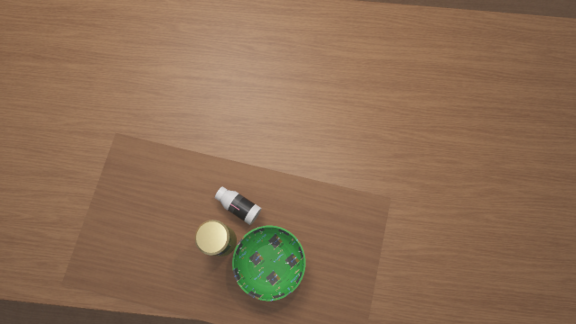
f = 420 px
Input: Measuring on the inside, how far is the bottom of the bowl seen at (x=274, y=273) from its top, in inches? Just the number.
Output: 1.6
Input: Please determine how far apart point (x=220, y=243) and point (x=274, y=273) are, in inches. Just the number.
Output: 6.3
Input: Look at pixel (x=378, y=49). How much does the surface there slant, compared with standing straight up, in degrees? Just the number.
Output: 90
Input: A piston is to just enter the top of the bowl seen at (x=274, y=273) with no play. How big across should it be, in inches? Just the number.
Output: 5.6
